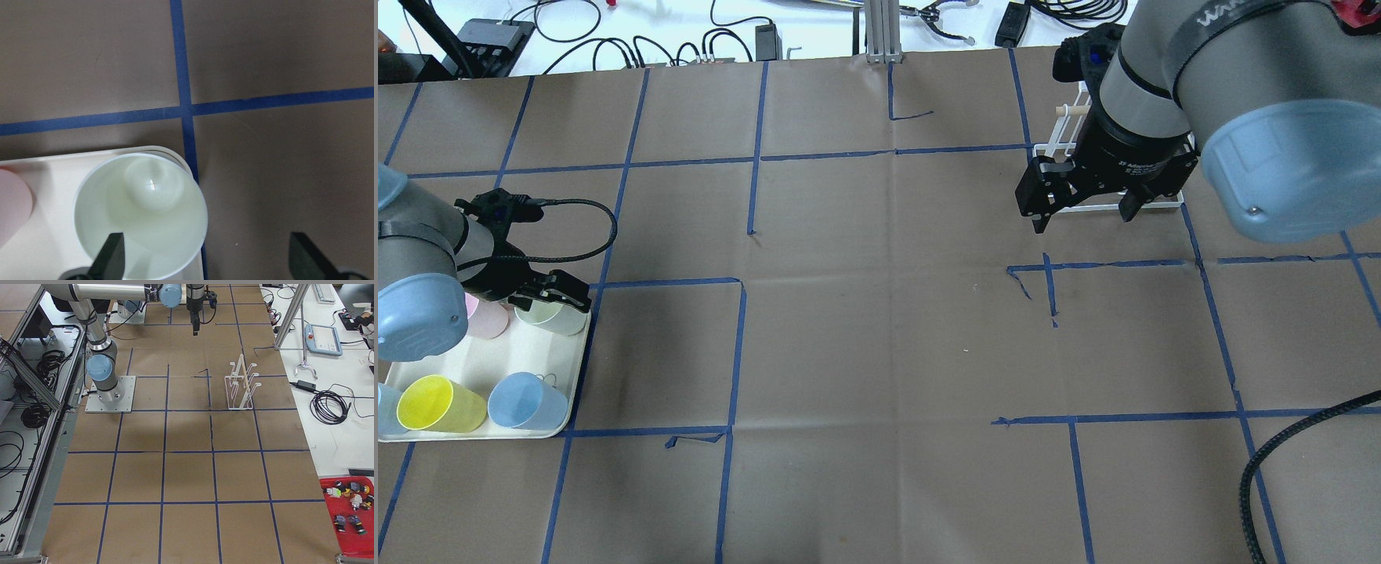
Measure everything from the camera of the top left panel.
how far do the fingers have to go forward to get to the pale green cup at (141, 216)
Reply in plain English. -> Something like 0.071 m.
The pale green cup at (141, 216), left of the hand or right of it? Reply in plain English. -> Left!
